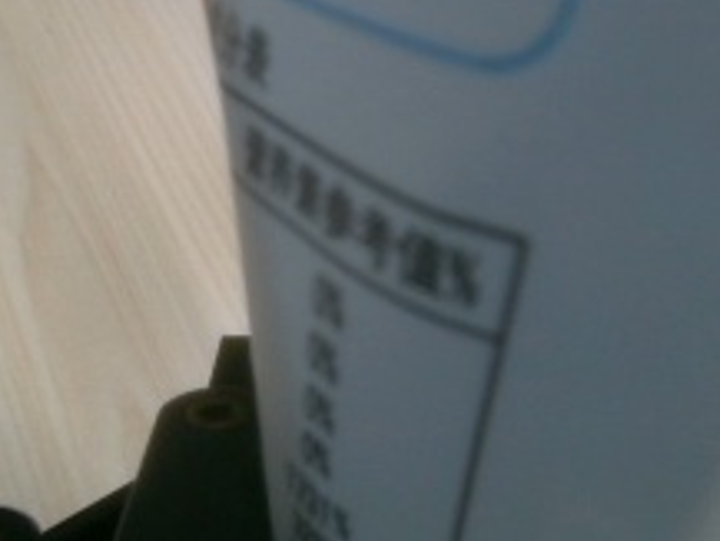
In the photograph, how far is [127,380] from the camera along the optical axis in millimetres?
197

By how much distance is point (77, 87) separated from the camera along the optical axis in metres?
0.246

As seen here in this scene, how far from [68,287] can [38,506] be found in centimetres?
6.2

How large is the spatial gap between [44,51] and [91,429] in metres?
0.139

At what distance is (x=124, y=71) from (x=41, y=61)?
0.124 ft

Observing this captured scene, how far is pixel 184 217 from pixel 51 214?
0.176 ft

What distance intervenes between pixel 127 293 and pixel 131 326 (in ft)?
0.037

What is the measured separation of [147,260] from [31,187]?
1.63 inches

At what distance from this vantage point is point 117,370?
19.6 centimetres

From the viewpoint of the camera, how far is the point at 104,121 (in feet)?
0.810

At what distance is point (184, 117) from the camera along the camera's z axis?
0.285 meters

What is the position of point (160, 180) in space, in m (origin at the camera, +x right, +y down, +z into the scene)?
(-0.071, -0.032, 0.253)

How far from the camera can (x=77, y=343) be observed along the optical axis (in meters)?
0.191

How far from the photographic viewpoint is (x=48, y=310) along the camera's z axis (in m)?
0.189

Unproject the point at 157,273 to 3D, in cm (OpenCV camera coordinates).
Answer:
(-6.5, 0.1, 22.7)

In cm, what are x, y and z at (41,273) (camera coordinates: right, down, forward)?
(-8.8, 0.1, 19.3)

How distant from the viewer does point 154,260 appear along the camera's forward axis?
0.230m

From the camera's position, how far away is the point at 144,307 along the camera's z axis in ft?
0.707
